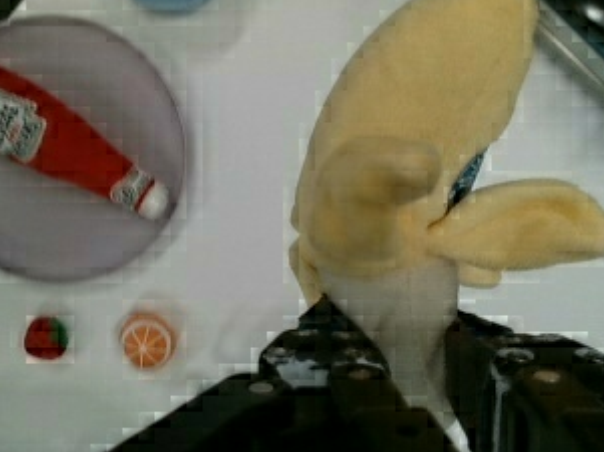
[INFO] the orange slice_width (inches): 2
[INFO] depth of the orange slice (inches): 23
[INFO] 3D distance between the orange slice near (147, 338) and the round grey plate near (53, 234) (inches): 5
